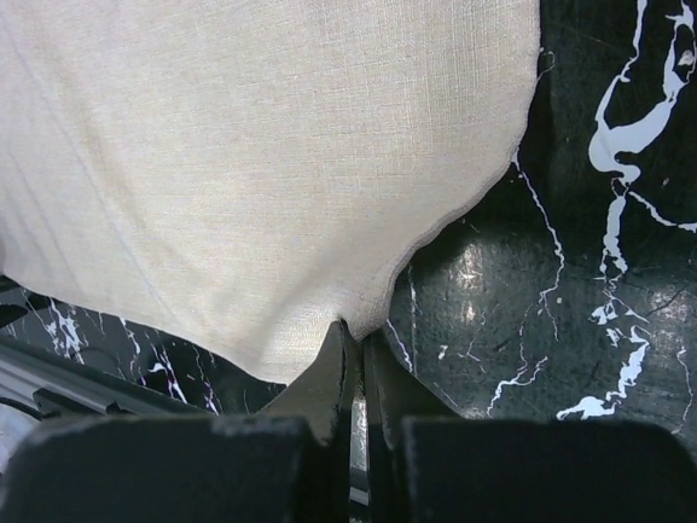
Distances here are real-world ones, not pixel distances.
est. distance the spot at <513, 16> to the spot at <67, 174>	11.9in
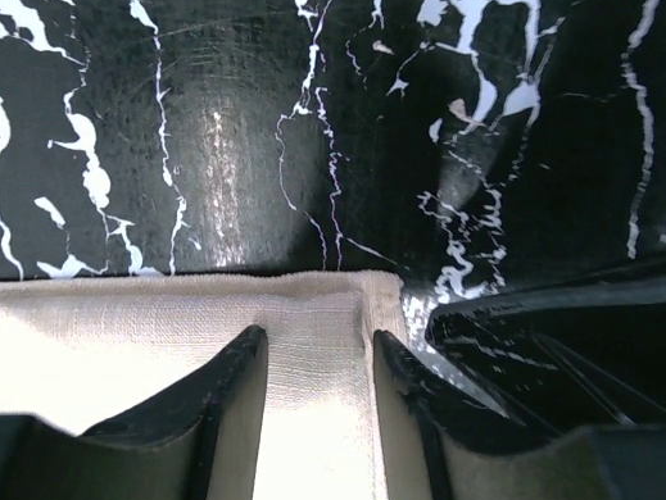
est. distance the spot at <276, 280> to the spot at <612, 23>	4.6in
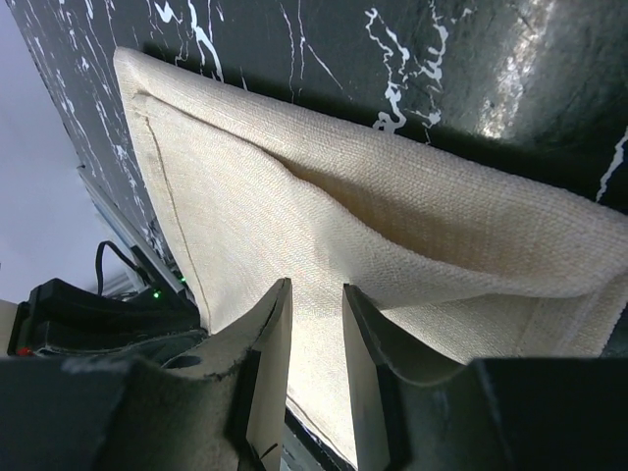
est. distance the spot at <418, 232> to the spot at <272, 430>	2.7in
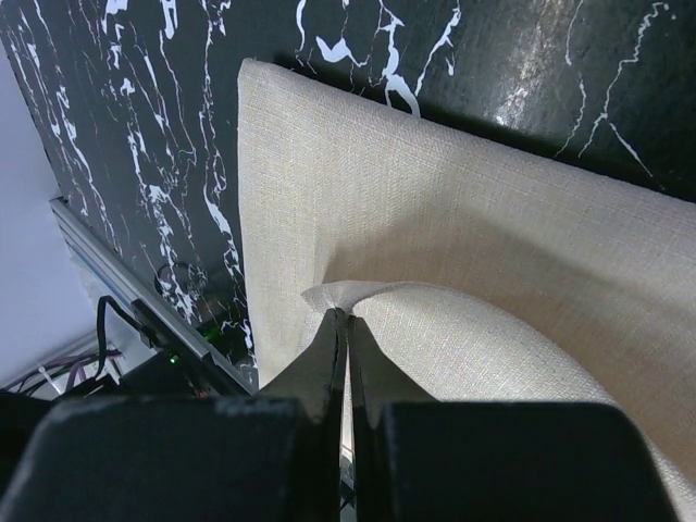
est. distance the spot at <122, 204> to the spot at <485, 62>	14.3in
